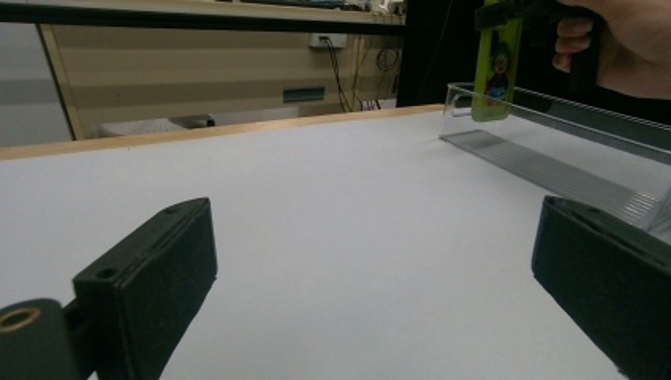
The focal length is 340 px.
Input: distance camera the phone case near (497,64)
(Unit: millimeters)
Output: 421 millimeters.
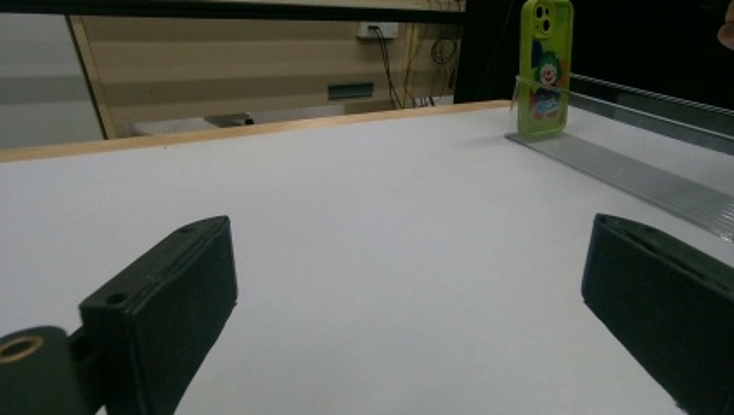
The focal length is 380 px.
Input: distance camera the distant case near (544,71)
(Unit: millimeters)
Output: 431 millimeters.
